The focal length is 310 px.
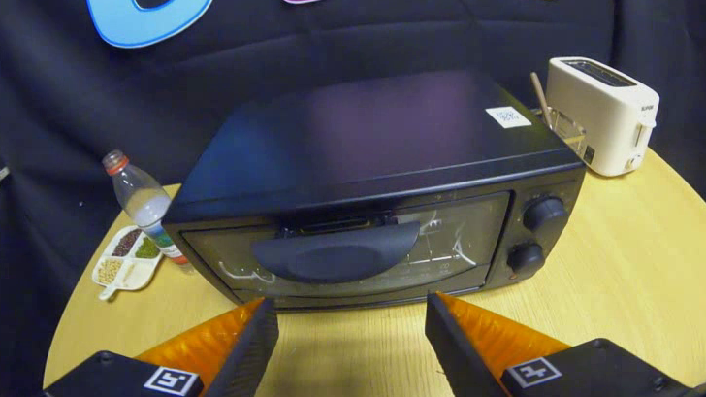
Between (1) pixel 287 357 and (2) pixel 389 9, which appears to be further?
(2) pixel 389 9

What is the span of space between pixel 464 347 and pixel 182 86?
2.312 feet

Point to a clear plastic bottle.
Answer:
(142,199)

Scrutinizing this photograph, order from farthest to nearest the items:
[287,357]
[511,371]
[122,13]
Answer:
[122,13], [287,357], [511,371]

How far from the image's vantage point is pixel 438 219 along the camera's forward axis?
0.620 ft

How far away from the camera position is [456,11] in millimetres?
523

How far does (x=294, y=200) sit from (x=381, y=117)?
0.119 m

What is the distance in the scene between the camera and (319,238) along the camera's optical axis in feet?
0.597

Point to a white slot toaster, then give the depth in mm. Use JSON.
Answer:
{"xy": [606, 113], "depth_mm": 318}

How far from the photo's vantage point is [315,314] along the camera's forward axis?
29.4cm

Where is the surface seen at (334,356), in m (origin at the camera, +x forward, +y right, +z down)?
(0.252, -0.017, 0.168)

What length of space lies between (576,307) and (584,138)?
1.034 feet

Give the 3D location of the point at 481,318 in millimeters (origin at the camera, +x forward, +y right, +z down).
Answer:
(119, 56, 62)

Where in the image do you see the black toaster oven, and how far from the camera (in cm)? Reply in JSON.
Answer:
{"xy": [371, 191], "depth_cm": 17.7}

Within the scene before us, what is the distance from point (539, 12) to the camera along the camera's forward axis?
52.1 centimetres

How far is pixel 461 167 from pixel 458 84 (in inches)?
6.31

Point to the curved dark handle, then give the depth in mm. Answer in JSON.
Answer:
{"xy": [335, 251], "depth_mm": 179}

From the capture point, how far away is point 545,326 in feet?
0.774

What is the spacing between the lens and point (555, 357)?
71mm

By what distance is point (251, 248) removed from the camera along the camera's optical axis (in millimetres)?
200

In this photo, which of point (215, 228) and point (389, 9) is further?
point (389, 9)
